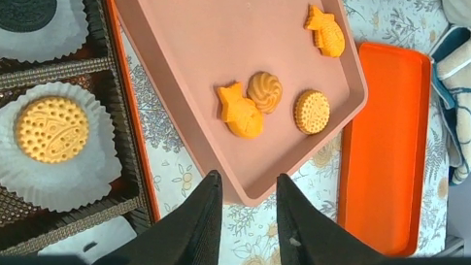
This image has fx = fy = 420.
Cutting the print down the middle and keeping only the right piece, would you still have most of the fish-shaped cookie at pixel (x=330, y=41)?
Yes.
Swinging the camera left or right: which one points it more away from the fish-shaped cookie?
Left.
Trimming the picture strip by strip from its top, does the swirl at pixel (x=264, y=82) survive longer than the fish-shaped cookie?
Yes.
